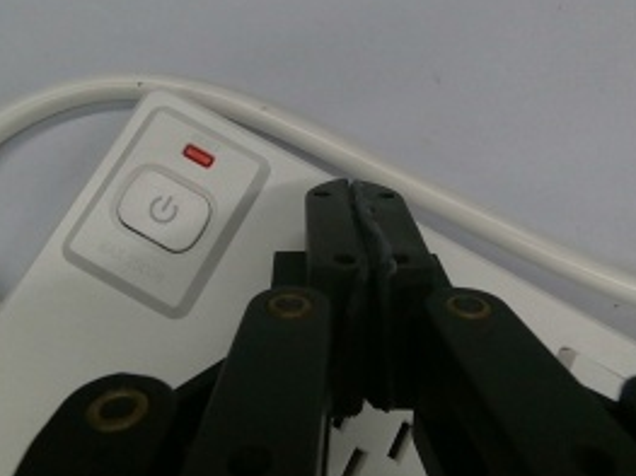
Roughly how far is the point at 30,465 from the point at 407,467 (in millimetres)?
75

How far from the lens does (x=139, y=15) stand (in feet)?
0.477

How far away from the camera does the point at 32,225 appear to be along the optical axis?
0.430 ft

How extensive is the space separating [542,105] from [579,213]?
0.110 feet

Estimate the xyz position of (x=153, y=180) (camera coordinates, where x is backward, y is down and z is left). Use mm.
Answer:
(-109, -12, 34)

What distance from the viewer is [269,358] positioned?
0.207 feet

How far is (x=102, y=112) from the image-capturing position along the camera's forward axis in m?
0.138

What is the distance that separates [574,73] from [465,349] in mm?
124

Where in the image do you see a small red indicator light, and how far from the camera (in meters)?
(199, 155), 0.111 meters

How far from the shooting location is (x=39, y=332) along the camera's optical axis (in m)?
0.104

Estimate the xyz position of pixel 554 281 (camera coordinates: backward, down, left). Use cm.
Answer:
(-14.3, 1.2, -6.4)

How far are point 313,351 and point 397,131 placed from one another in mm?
96

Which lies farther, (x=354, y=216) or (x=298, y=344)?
(x=354, y=216)

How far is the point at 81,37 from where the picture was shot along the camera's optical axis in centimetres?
14.2

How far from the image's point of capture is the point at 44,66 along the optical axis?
0.140 meters

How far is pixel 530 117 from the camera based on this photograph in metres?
0.151

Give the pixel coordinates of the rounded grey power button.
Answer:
(163,211)

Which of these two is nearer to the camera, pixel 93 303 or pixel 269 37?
pixel 93 303

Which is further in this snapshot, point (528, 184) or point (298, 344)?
point (528, 184)
